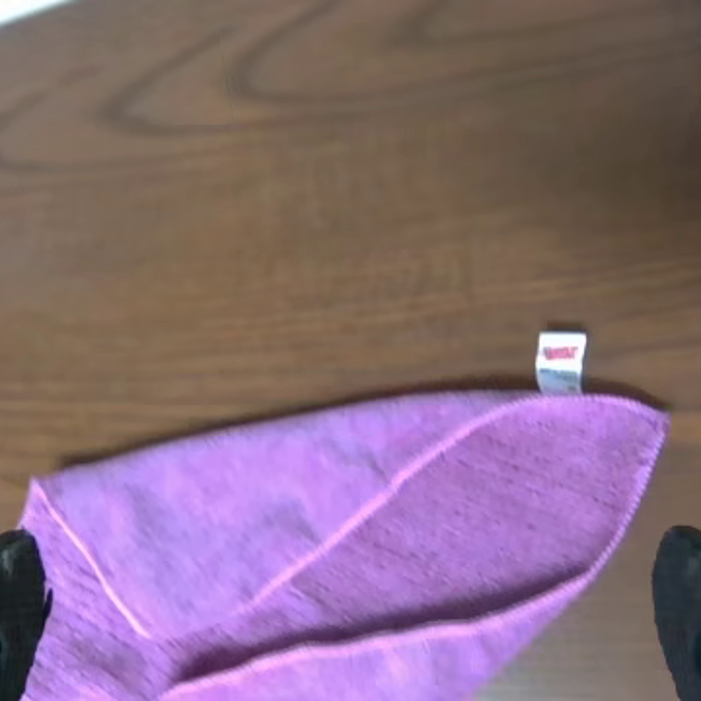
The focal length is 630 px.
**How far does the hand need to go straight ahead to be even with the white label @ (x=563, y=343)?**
about 7.9 in

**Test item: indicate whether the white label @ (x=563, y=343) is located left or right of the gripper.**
right

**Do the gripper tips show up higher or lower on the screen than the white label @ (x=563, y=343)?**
lower

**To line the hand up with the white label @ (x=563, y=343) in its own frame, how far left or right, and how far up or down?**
right by 4.1 in, then down by 2.0 in

